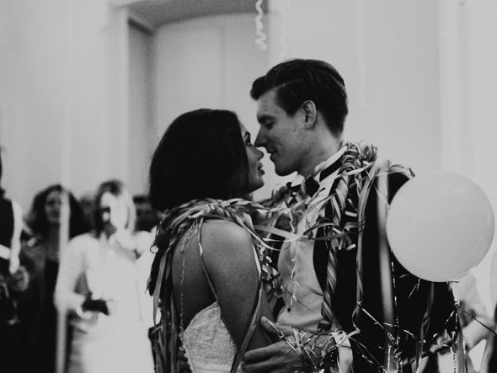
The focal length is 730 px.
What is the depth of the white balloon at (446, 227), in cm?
157.7
